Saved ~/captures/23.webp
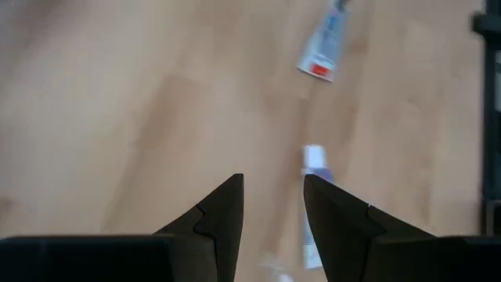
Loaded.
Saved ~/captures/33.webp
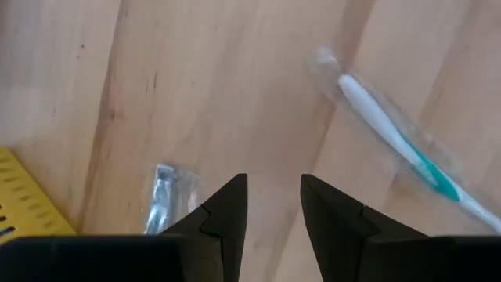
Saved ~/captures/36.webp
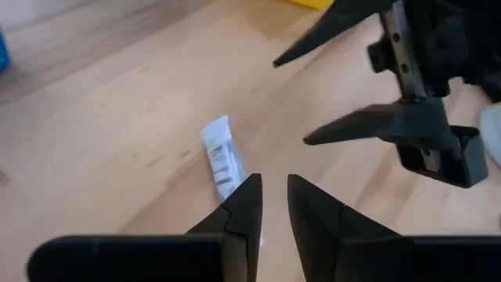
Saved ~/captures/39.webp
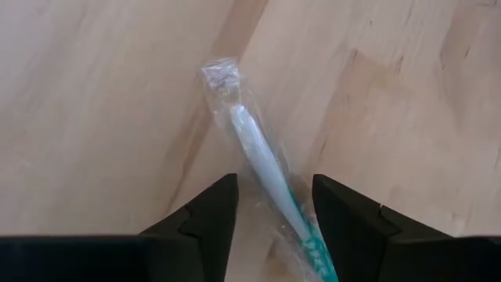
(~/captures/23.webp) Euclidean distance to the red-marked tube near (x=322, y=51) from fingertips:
19.6 centimetres
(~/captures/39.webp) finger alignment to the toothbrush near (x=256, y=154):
0.8 centimetres to the left; 1.8 centimetres up
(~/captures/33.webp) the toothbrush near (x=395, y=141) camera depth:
14.0 centimetres
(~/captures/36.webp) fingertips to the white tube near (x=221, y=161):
10.3 centimetres
